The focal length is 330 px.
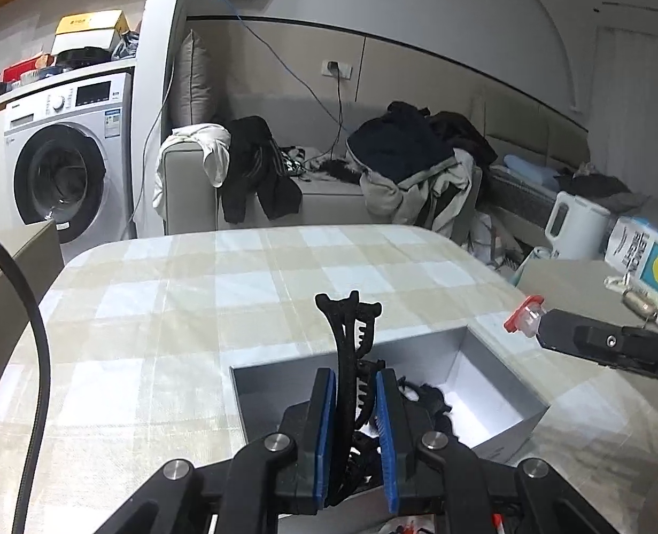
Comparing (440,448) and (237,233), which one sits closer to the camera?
(440,448)

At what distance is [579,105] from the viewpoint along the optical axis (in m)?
2.311

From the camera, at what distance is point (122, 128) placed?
980 millimetres

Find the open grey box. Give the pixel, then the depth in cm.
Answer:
(494, 387), 21.1 cm

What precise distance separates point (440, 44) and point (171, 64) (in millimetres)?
1664

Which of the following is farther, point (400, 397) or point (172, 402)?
point (172, 402)

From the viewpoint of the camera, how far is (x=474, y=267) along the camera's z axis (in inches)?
19.88

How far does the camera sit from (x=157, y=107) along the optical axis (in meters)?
1.026

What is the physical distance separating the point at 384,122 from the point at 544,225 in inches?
44.49

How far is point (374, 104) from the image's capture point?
1.818 metres

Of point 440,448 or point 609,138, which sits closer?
point 440,448

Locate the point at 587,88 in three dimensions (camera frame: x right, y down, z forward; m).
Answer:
(2.615, -1.985, 2.255)

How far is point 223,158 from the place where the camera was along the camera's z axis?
3.321 feet

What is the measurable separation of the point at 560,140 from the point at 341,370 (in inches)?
128.98

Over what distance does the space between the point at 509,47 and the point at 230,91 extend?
208.4cm

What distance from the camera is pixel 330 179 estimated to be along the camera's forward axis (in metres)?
1.327

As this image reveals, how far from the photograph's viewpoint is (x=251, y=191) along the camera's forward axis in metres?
1.104

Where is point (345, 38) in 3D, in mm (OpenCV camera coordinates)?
(66, -1337, 1574)
